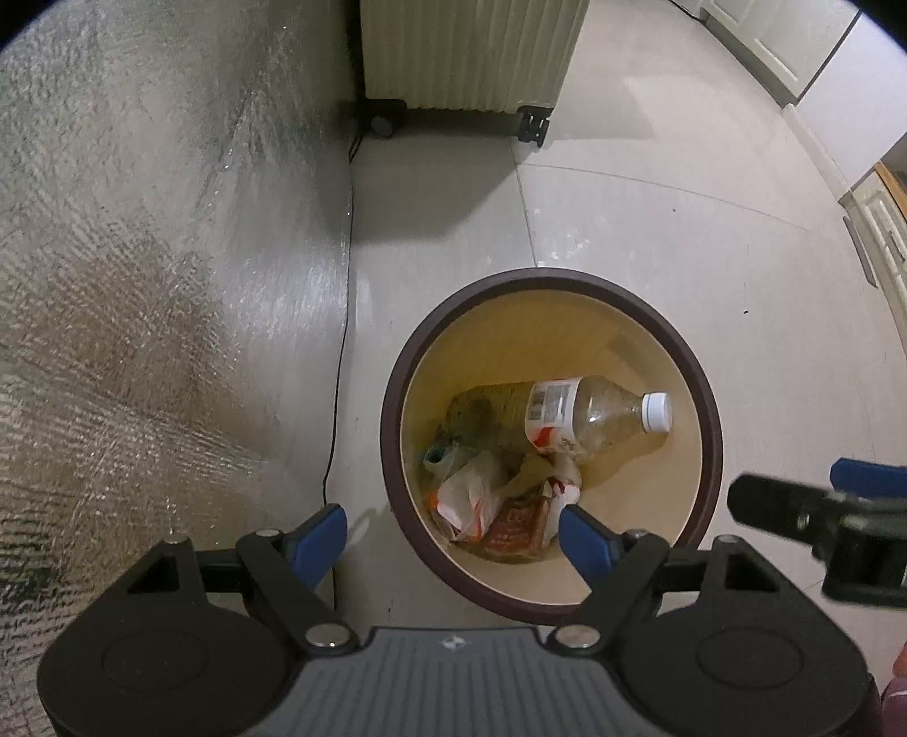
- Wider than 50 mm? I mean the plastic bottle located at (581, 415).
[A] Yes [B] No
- A
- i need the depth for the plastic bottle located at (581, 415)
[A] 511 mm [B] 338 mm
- B
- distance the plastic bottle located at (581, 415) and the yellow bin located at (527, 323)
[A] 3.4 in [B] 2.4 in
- A
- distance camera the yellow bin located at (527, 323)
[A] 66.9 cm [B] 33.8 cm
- B
